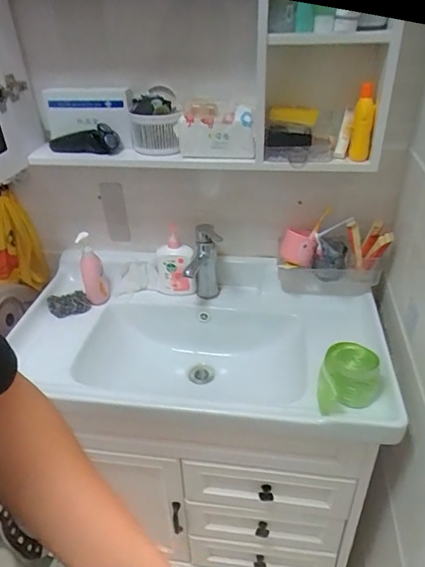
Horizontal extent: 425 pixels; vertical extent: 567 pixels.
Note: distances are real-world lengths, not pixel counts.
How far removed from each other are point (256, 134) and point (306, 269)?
1.157 ft

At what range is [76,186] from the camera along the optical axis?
3.436ft

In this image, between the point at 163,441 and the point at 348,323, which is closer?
the point at 163,441

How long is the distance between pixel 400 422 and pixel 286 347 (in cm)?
36.1

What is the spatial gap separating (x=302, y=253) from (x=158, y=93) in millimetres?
464

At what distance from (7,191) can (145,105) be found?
0.425m

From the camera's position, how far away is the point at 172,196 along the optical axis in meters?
0.995

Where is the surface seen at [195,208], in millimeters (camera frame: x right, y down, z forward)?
(-38, -170, 989)

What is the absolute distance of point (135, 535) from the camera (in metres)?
0.362

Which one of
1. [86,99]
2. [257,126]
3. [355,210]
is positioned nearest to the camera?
[257,126]

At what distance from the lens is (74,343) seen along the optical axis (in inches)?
39.62

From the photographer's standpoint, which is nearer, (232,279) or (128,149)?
(128,149)

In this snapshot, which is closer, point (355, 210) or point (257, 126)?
point (257, 126)

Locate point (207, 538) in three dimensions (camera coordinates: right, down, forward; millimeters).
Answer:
(-12, 600, 1028)

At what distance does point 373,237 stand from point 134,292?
588mm

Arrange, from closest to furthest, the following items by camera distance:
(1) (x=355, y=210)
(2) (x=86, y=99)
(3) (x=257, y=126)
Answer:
(3) (x=257, y=126) < (2) (x=86, y=99) < (1) (x=355, y=210)

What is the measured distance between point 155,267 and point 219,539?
663 mm

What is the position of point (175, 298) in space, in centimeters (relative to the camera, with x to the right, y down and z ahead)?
(-9.3, 3.6, 109.2)

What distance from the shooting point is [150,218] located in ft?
3.442

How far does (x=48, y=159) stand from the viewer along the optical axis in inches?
36.33

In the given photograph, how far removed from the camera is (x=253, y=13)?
70.9 cm

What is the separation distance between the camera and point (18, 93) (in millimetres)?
867

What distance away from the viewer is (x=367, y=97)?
0.710 m
